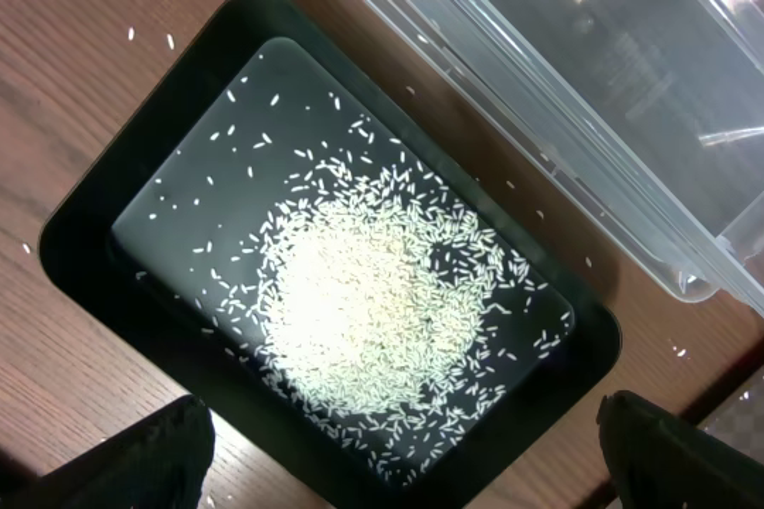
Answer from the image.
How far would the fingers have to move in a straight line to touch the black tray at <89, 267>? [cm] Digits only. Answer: 24.3
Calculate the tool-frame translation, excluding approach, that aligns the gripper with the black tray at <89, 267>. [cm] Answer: 17.7 left, 4.8 down
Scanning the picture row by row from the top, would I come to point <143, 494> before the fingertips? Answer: no
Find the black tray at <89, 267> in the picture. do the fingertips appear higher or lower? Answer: lower
